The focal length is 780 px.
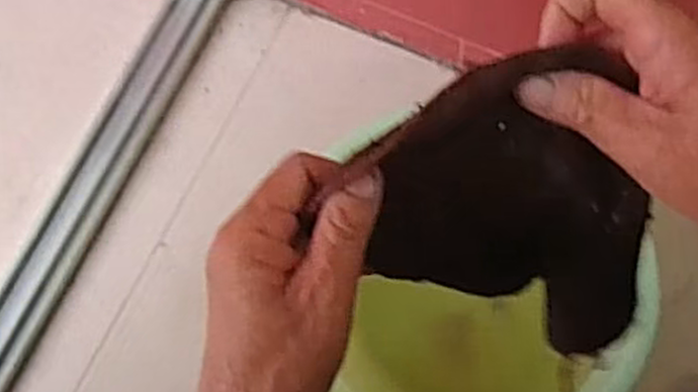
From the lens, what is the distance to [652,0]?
0.950 ft

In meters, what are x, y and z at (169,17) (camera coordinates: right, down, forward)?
(-0.227, -0.226, 1.004)

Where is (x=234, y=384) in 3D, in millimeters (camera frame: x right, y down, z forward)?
(-46, 75, 313)

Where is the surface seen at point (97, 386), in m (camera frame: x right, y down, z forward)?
(-0.291, 0.221, 0.918)

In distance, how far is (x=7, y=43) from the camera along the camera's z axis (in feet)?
3.519

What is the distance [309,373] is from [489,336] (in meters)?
0.562

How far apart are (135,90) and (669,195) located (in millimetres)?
797

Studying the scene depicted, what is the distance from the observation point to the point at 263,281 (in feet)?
1.029

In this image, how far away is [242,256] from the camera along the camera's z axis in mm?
318

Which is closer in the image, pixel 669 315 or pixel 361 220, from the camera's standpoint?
pixel 361 220

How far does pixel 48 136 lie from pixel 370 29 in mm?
420

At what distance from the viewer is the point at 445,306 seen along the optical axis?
33.70 inches

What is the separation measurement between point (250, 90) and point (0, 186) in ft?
1.062

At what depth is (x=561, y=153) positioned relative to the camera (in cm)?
34.4

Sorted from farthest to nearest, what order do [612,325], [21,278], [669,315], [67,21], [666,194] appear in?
[67,21], [21,278], [669,315], [612,325], [666,194]

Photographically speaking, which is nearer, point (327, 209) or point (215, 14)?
point (327, 209)

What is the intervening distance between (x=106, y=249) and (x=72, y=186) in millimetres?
88

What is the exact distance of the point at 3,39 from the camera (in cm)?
107.4

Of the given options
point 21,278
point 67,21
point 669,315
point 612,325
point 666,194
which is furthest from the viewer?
point 67,21

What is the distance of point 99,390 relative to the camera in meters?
0.918

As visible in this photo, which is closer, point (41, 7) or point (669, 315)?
point (669, 315)

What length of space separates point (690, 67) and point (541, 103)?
5.9cm

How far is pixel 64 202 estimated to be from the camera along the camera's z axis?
0.948 metres
